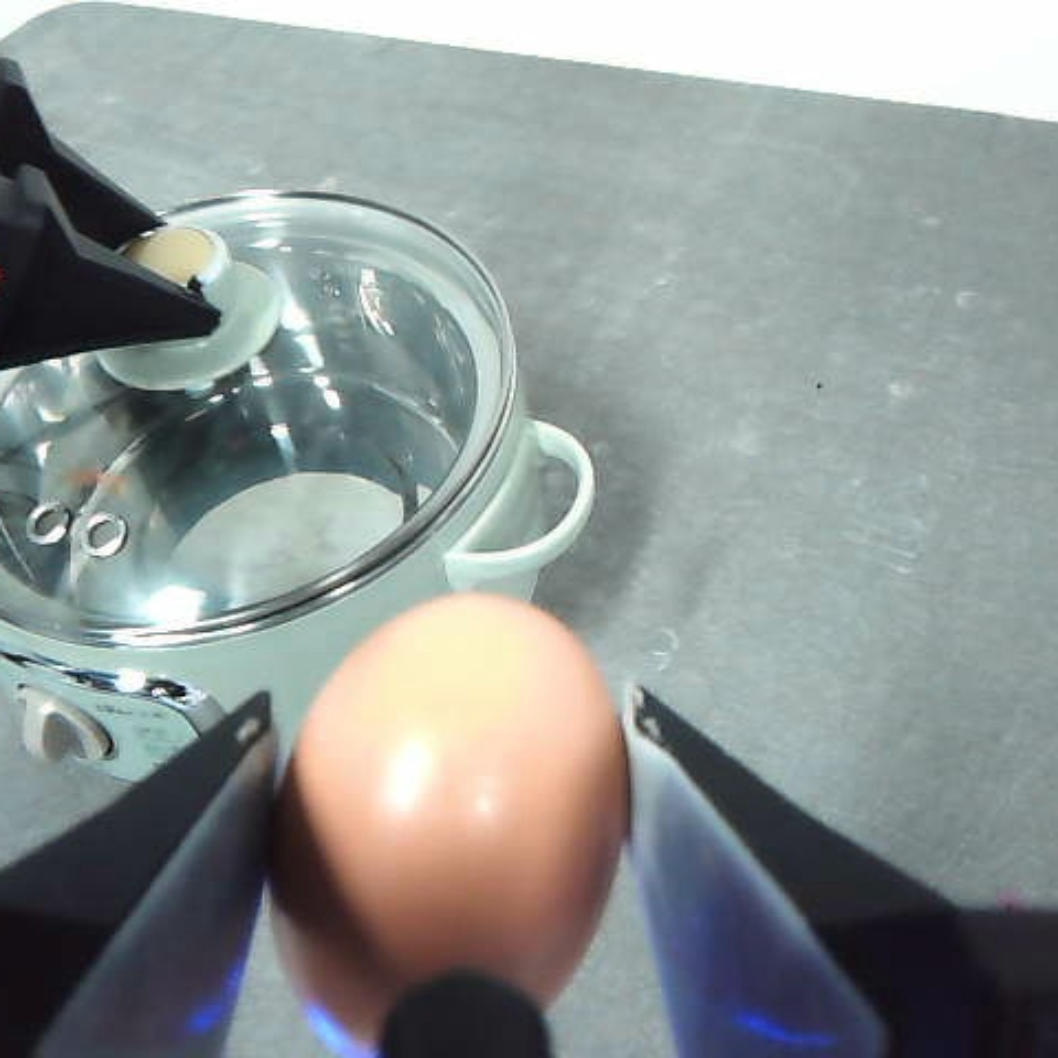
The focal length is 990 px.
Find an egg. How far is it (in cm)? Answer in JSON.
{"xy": [455, 799], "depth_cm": 10.2}
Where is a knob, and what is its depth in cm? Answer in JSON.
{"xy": [58, 728], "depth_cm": 35.6}
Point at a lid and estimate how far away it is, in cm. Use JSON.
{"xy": [384, 342], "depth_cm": 46.9}
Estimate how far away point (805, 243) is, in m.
0.61
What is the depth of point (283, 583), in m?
0.47
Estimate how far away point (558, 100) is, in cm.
74.7
